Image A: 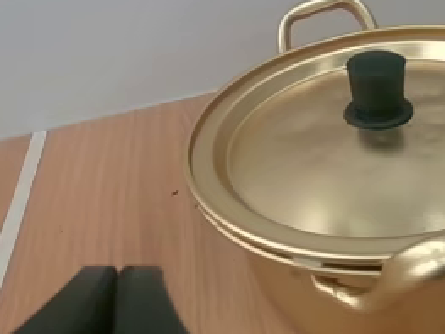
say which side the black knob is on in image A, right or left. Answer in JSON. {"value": "right"}
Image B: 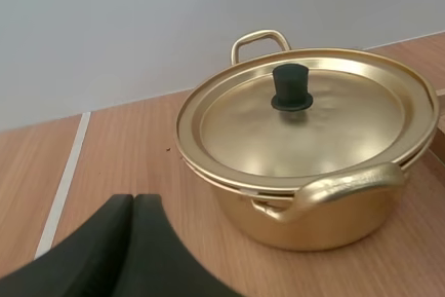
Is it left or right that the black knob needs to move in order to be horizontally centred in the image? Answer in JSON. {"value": "left"}
